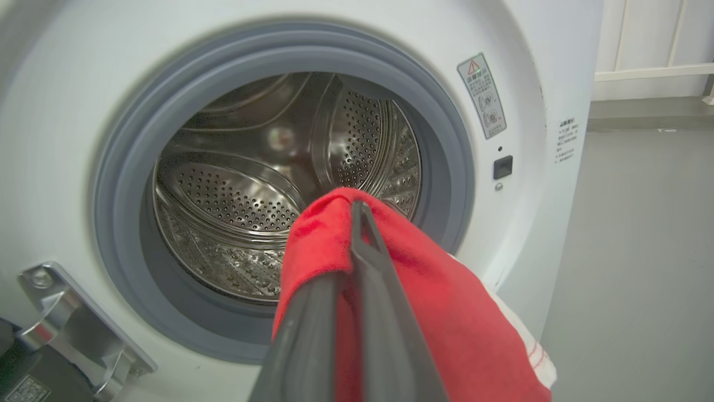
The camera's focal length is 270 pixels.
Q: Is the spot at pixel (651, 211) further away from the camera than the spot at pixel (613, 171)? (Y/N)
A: N
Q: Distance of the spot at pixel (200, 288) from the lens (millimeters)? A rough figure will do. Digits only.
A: 319
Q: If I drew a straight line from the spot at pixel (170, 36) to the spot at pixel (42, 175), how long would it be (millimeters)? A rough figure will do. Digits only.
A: 128
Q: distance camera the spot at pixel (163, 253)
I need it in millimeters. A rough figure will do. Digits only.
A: 269
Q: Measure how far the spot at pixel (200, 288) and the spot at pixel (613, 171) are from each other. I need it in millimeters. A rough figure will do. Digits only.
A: 1344
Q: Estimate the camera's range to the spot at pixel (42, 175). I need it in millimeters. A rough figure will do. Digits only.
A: 176
